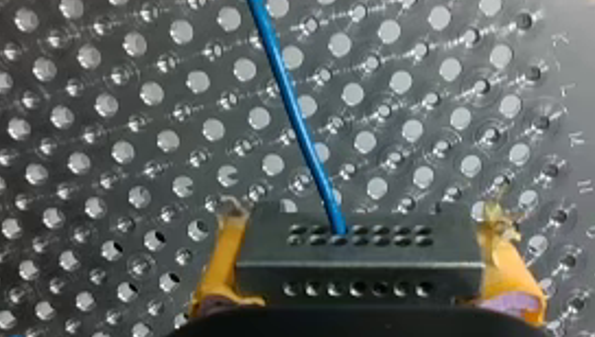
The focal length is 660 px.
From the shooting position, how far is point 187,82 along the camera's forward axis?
281 millimetres

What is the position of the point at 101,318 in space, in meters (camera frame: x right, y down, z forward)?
(-0.089, 0.069, 0.308)

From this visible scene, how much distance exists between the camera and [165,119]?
286 mm

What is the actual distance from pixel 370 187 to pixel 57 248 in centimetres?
14.2

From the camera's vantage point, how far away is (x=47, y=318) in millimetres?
312

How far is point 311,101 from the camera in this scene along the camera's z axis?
11.05 inches

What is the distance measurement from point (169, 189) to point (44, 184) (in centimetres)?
5.4

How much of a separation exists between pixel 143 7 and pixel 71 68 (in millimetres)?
40

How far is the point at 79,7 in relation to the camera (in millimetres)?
281

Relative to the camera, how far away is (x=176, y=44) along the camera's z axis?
279 millimetres

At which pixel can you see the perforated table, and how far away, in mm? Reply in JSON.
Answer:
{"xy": [60, 97], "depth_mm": 289}

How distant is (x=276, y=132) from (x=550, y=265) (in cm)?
14.1

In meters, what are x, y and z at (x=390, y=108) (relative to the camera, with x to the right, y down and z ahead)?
(0.040, -0.026, 0.281)

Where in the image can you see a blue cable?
(285, 73)

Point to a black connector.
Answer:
[355,246]

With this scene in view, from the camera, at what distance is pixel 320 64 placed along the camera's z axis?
0.910ft

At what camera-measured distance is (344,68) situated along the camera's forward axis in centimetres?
27.7
